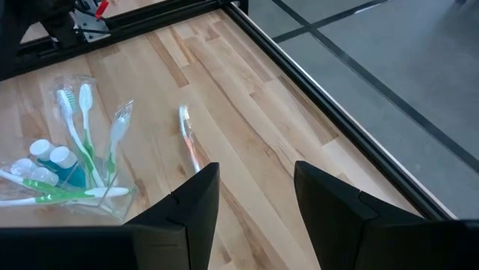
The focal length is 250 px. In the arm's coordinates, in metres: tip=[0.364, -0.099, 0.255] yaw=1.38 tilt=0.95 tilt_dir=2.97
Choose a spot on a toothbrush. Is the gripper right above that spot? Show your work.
Toothbrush: at (85, 97)
Where the gripper would land: (252, 257)
Offset right in the image ≈ -0.191 m
Offset up in the image ≈ 0.147 m
Image right, in the arm's axes = (cos(yaw), sin(yaw)) = (cos(1.38), sin(1.38)) = (0.190, 0.982)
Image up, in the arm's axes = (-sin(yaw), cos(yaw)) = (-0.982, 0.190)
Move = offset right * image right + offset up * image up = -0.191 * (0.190, 0.982) + 0.147 * (-0.982, 0.190) = (-0.181, -0.160) m
Target = tip + move = (0.364, -0.099) + (-0.181, -0.160) = (0.183, -0.259) m
Length of the move = sqrt((-0.181)^2 + (-0.160)^2) = 0.242 m
Lined up (within 0.02 m)? 0.242 >= 0.02, so no
